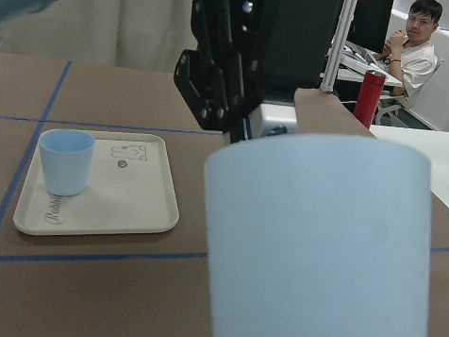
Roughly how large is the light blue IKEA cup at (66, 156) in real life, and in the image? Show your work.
Physical span ≈ 10.5 cm
Opposite edges: (66, 129), (66, 195)
Span in the image = 195 − 129 = 66 px
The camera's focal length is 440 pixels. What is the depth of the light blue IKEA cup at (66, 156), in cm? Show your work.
Depth = focal length × physical span ÷ span in the image = 440 × 10.5 ÷ 66 = 70.0 cm
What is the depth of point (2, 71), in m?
1.051
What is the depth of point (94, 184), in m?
0.717
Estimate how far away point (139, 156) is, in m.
0.830
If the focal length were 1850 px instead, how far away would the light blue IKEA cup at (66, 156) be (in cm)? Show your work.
Depth = focal length × physical span ÷ span in the image = 1850 × 10.5 ÷ 66 = 294.3 cm
